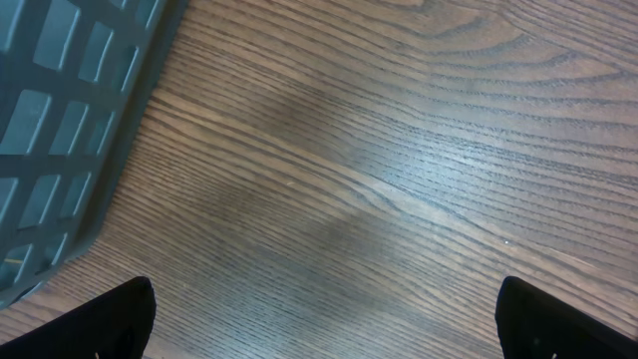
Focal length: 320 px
Depth to the spot at (621,317), please. Answer: The range from the camera to the spot at (621,317) is 8.1 in.
Can you tell how far the spot at (286,339) is from the camera? Answer: The range from the camera to the spot at (286,339) is 8.6 in.
What's the depth to the spot at (116,237)? Answer: Along the camera's viewing axis, the spot at (116,237) is 8.9 in out.
